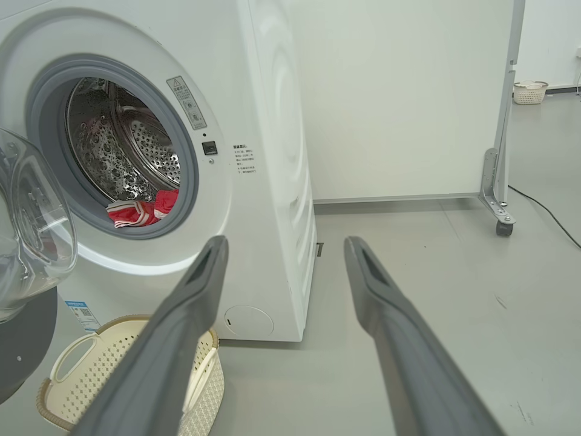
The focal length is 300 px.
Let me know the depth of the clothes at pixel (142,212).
56.8 cm

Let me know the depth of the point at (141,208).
57.0 cm

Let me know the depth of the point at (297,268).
60.0 cm

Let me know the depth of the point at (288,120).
62.3 cm

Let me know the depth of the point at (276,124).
50.2 cm

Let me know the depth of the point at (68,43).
40.0 cm

